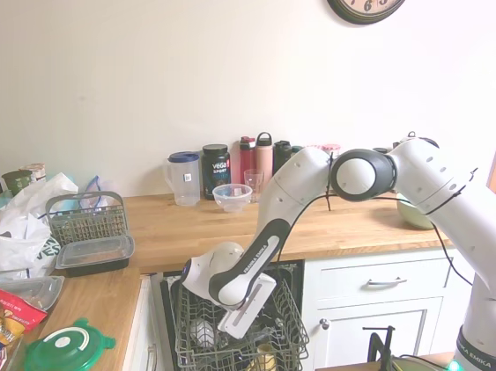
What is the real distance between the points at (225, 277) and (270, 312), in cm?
28.9
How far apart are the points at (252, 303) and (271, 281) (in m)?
0.083
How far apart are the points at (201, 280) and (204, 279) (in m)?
0.010
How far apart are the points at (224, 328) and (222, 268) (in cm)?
23.2
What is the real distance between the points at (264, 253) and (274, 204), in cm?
11.2
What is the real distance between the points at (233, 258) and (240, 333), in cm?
26.4
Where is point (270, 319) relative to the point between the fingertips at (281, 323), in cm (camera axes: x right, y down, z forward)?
-3.6, -1.9, -2.5
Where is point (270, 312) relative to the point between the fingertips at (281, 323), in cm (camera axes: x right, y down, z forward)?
-3.9, -4.1, -3.0
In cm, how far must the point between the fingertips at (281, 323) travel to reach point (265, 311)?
7.7
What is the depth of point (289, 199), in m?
0.760
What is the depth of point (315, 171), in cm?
72.9
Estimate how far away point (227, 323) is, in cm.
97.2
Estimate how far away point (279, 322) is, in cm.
102.9
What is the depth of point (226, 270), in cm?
82.3
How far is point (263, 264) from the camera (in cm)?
79.0
